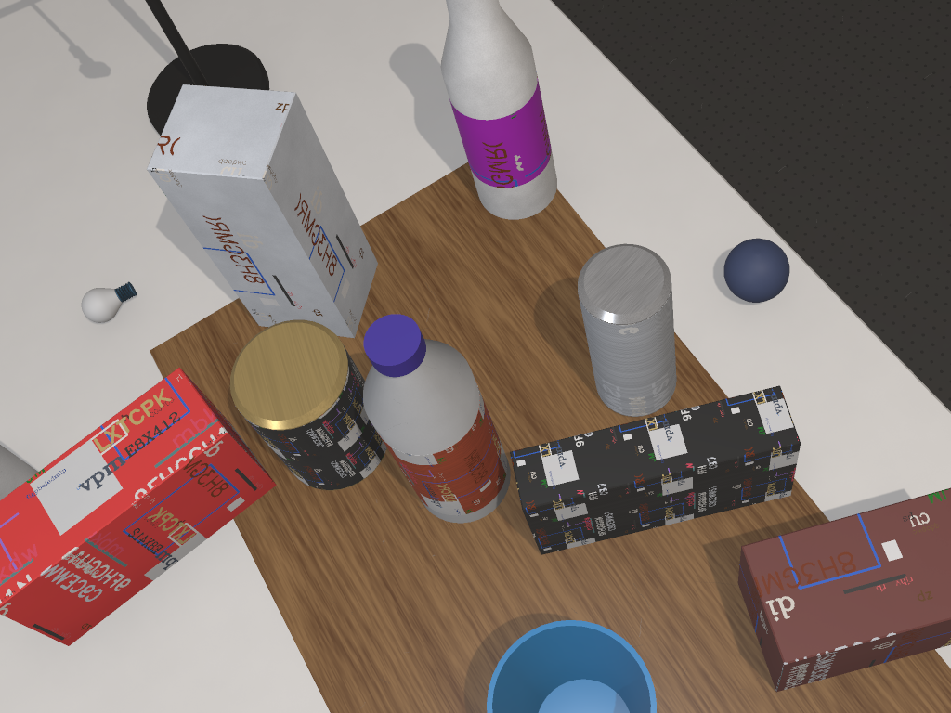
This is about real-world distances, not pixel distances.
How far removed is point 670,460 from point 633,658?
0.111 metres

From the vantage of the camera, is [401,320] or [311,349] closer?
[401,320]

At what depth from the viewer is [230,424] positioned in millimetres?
778

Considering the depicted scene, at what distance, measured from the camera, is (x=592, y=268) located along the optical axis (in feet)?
2.103

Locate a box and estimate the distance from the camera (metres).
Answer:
(122, 509), 0.673 metres

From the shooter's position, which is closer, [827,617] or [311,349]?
[827,617]

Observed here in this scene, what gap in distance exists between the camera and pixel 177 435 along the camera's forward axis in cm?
69.0

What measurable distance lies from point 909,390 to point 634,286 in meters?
0.214

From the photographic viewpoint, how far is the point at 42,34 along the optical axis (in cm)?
101.5

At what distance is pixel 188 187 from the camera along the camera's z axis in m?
0.666

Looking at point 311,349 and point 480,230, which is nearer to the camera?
point 311,349

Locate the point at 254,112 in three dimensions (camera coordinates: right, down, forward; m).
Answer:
(-0.130, -0.144, 0.662)

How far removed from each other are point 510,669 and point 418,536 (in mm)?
141

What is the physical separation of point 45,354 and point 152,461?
0.220m

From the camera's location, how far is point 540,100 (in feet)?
2.456

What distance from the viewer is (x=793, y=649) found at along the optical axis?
58.4 cm

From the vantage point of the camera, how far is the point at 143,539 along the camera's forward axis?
2.318 ft

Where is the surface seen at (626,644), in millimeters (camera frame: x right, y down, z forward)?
(80, 153, 596)
